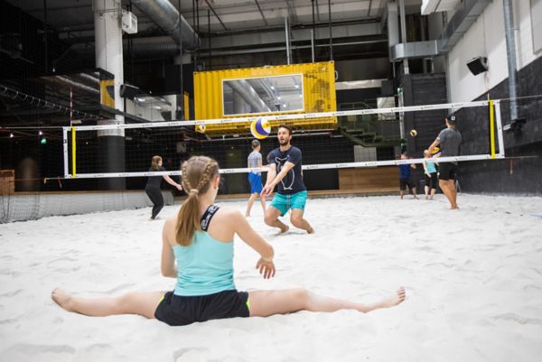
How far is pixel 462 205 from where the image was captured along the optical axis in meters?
7.81

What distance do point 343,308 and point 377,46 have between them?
16833mm

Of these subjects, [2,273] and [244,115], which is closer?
[2,273]

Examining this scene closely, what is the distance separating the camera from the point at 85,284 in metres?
2.91

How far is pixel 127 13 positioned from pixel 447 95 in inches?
456

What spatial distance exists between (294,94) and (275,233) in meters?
10.5

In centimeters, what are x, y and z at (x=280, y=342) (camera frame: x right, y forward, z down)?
(5, 175, 78)

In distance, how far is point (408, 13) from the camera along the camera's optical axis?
50.3 ft

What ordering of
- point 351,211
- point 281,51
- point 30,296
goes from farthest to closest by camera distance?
point 281,51
point 351,211
point 30,296

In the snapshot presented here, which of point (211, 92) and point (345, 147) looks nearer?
point (211, 92)

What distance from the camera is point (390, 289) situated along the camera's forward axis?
8.20 feet

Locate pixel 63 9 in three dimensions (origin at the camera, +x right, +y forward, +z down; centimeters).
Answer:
(-755, 1328, -625)

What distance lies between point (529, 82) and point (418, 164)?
6.51 metres

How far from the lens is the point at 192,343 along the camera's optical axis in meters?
1.76

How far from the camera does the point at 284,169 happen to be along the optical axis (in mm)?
4617

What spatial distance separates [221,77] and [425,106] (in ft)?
27.3

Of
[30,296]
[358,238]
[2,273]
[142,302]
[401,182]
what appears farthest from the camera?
[401,182]

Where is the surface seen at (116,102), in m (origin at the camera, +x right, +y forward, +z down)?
(-4.96, 11.74, -2.53)

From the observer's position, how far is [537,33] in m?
7.39

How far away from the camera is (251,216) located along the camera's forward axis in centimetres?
790

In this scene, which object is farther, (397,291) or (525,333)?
(397,291)

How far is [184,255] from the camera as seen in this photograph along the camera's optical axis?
1858 mm

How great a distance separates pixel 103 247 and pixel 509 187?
30.8ft
